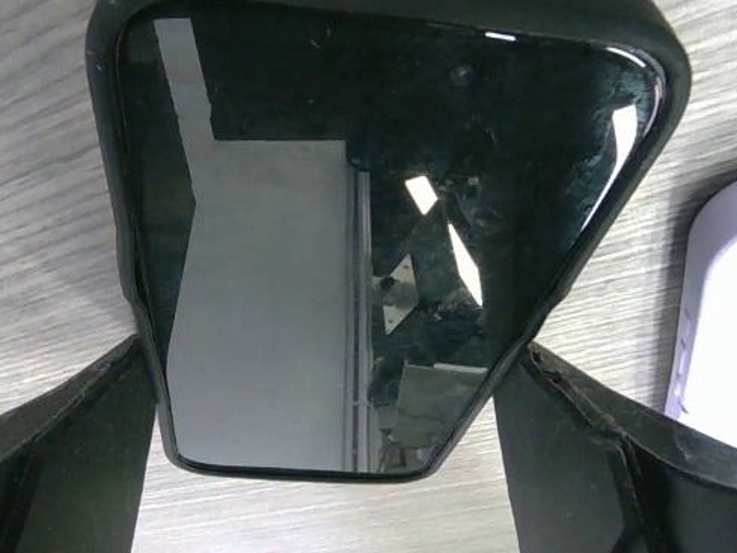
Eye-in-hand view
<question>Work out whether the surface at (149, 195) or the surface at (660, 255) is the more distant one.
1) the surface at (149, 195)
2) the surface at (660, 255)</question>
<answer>2) the surface at (660, 255)</answer>
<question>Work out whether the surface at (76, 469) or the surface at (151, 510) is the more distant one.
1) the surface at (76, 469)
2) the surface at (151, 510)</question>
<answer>2) the surface at (151, 510)</answer>
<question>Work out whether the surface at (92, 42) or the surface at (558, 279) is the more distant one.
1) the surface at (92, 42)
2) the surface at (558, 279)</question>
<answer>2) the surface at (558, 279)</answer>
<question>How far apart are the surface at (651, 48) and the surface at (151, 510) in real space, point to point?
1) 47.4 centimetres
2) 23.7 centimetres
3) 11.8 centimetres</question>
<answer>2) 23.7 centimetres</answer>
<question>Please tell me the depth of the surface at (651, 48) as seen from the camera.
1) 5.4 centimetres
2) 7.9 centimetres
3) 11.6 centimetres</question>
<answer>2) 7.9 centimetres</answer>
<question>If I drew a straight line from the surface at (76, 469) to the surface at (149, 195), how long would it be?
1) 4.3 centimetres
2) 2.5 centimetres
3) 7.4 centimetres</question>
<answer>1) 4.3 centimetres</answer>
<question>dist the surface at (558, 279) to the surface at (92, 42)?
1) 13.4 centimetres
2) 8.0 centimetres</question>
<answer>2) 8.0 centimetres</answer>
